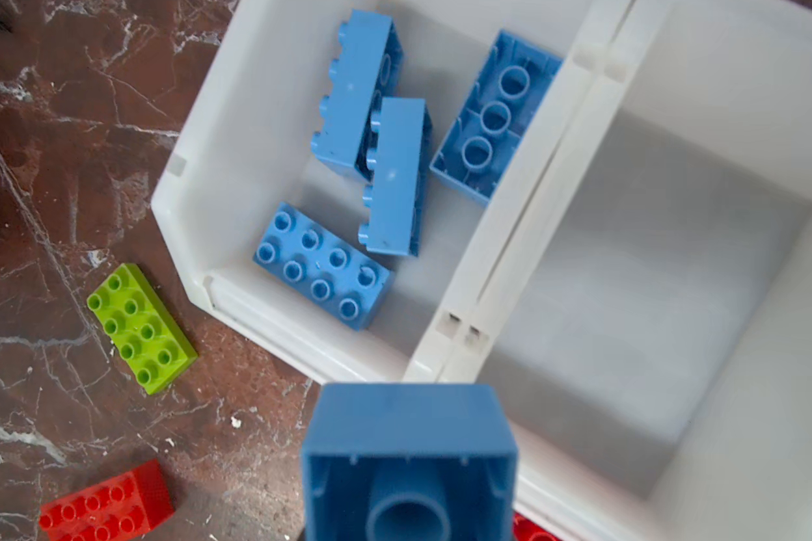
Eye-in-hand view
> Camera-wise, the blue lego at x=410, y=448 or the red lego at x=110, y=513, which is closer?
the blue lego
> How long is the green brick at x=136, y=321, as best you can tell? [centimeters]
6.4 centimeters
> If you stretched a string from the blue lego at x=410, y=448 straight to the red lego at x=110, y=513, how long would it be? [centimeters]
25.3 centimeters
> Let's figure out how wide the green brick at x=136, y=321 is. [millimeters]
34 millimeters
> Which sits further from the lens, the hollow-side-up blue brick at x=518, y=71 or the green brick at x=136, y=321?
the green brick
